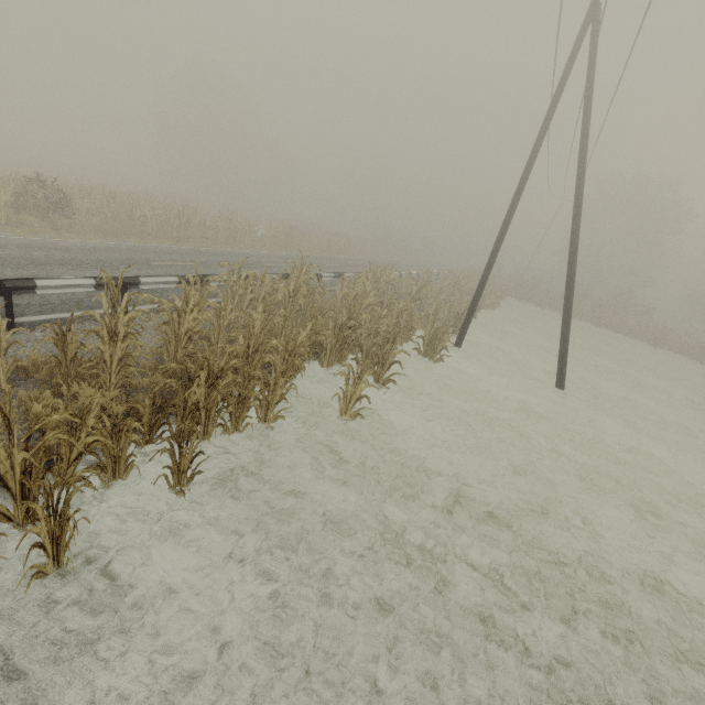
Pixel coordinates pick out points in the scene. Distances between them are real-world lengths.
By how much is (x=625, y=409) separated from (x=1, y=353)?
17.4 m

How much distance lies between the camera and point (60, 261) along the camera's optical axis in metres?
10.1

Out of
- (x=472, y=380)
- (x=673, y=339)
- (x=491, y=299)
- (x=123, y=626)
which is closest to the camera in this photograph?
(x=123, y=626)

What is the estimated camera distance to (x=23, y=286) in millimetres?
6461

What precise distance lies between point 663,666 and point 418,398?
614cm

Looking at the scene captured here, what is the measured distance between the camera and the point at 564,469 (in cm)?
798

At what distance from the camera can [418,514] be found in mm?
5543

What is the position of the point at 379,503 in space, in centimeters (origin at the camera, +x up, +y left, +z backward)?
(-238, -42, -554)

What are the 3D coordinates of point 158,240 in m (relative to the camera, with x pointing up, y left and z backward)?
(5.60, 9.73, -17.64)

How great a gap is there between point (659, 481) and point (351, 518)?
8.26 m

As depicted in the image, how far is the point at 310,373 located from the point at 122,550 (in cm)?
546

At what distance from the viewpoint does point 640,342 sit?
2966cm

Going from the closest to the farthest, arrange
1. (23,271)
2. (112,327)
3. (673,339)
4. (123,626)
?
(123,626), (112,327), (23,271), (673,339)

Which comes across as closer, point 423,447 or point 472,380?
point 423,447

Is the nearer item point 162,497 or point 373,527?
point 162,497

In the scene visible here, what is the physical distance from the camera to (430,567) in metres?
4.71

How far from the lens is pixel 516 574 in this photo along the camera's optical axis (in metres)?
4.98

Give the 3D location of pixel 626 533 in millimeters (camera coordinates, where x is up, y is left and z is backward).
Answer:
(-3309, -4999, -6438)

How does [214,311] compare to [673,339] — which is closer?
[214,311]
